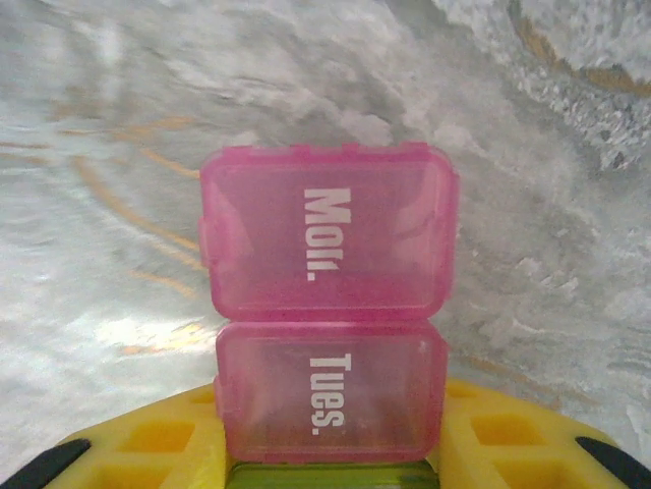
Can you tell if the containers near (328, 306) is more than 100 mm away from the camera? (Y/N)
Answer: N
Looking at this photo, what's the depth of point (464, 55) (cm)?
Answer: 8.6 cm
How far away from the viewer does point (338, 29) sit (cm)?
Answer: 8.6 cm
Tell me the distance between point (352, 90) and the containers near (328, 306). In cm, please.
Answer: 5.0 cm
